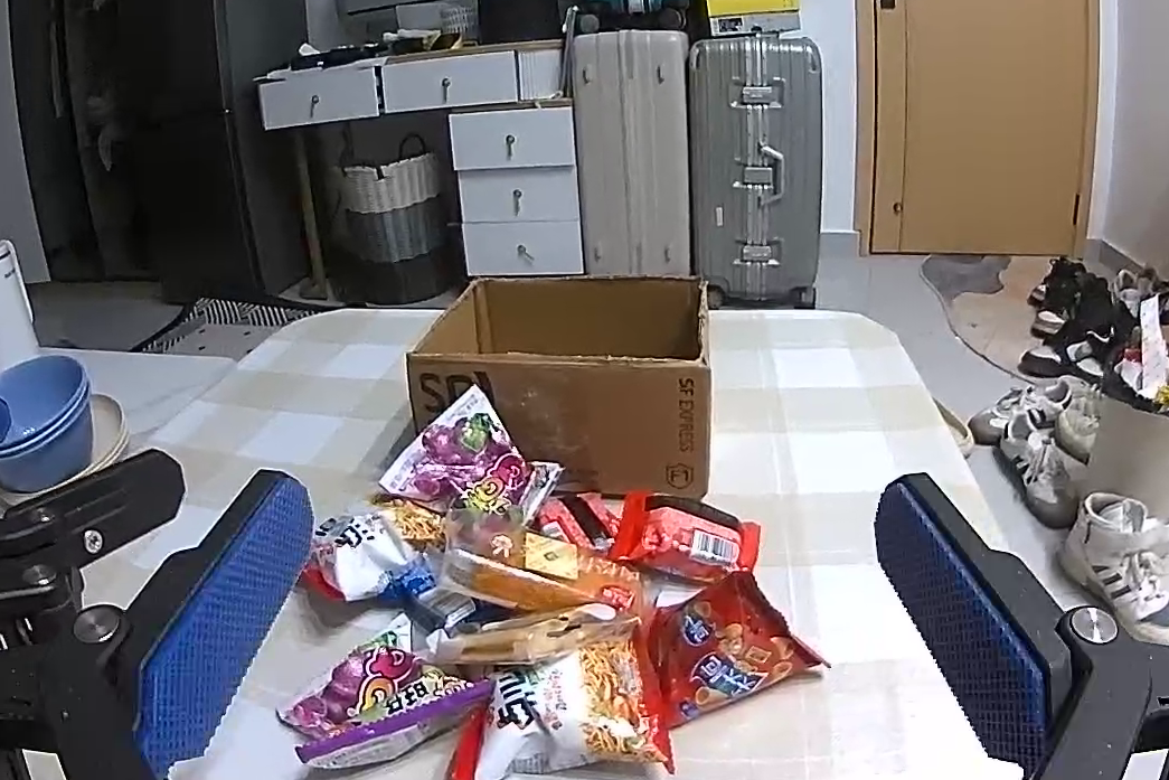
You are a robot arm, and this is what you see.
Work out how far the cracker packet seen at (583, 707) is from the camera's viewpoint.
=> That's 27.7 centimeters.
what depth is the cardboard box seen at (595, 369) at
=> 46.6 centimeters.
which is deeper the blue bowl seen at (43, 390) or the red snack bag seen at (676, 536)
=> The blue bowl is deeper.
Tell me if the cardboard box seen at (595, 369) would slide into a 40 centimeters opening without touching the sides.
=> Yes.
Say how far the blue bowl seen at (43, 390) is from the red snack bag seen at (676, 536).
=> Close to 77.8 centimeters.
